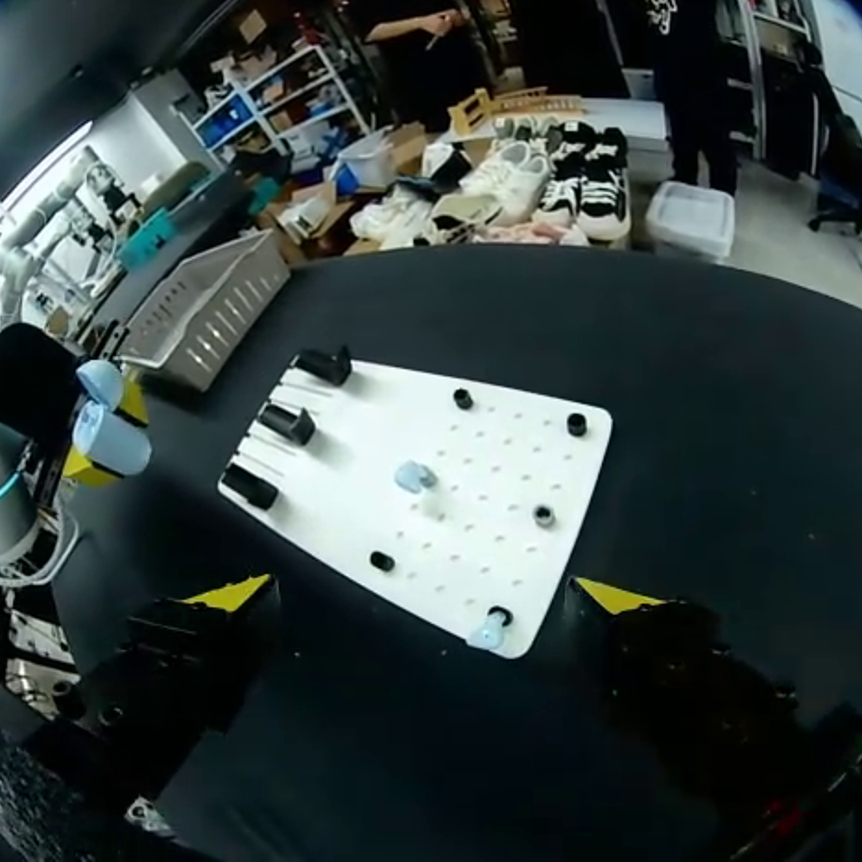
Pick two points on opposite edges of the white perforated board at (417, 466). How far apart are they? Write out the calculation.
Actual span ≈ 15.8 cm
Edges: (366, 587), (455, 378)
Span in the image = sqrt((455 - 366)^2 + (587 - 378)^2) = 227 px
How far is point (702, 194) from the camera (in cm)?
96.0
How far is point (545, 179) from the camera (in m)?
0.752
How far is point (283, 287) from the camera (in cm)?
50.3
